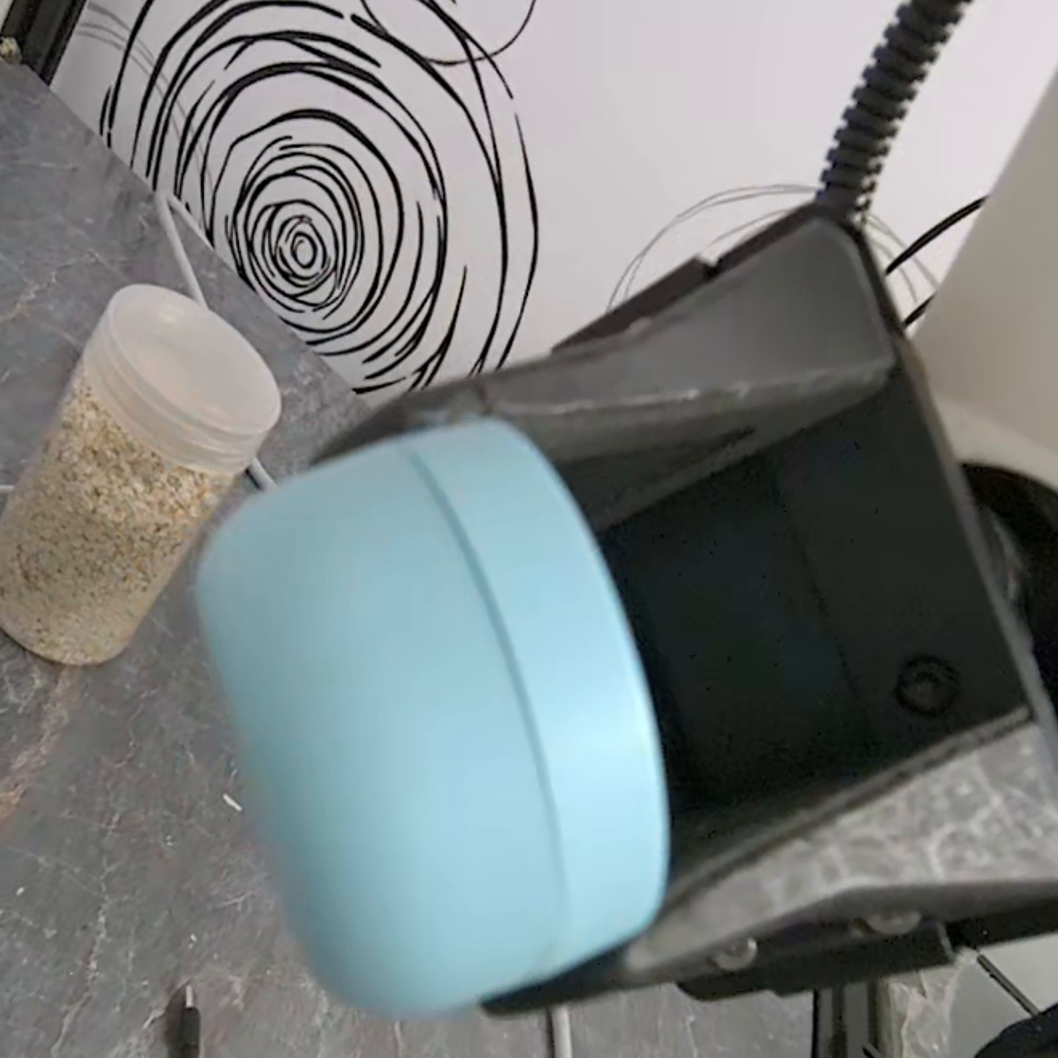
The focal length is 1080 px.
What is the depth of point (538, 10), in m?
0.627
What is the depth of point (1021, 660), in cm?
13.0
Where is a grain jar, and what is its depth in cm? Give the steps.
Pixel: (172, 403)
Edge pixels: (31, 648), (218, 316)
Span in pixels = sqrt((218 - 31)^2 + (648 - 316)^2) = 381 px
True span: about 13.4 cm
Depth = focal length * true span / span in pixels = 1080 * 13.4 / 381 = 38.0 cm
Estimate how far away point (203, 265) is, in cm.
67.1
